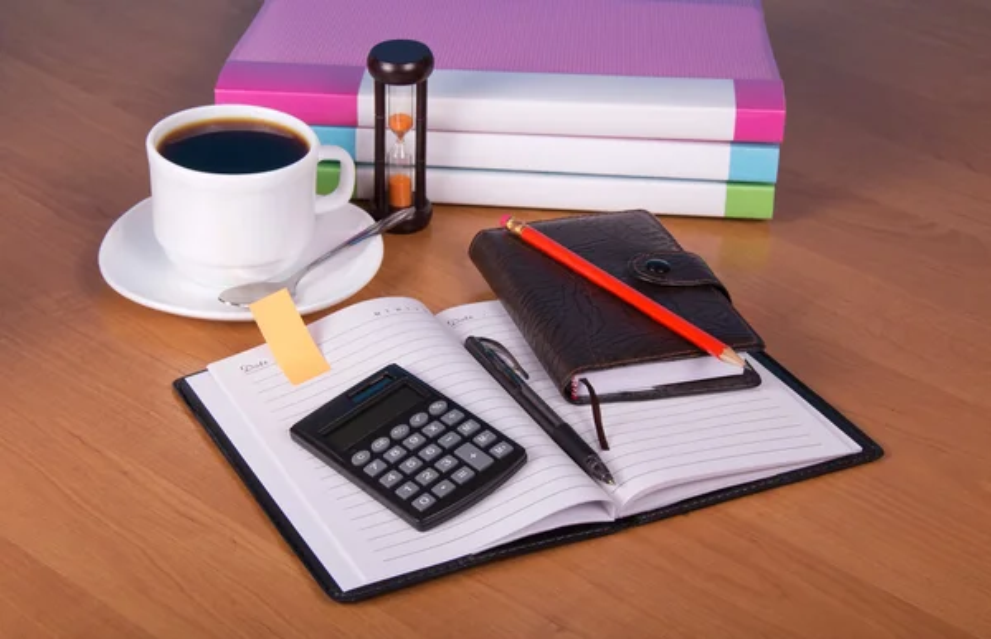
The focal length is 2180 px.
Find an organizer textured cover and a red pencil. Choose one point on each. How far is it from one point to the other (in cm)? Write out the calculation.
Organizer textured cover: at (602, 316), depth ~ 105.0 cm
Red pencil: at (623, 291), depth ~ 106.1 cm
Offset in the image plane ~ 1.6 cm
Depth offset = 106.1 - 105.0 = 1.1 cm
Straight-line distance = sqrt(offset in the image plane**2 + depth offset**2) = sqrt(1.6**2 + 1.1**2) = 1.9 cm
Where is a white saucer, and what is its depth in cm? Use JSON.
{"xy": [199, 301], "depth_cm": 108.9}
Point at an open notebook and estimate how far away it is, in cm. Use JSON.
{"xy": [542, 491], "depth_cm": 96.0}
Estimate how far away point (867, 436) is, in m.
1.025
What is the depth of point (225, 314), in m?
1.074
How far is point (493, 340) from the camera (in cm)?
106.5
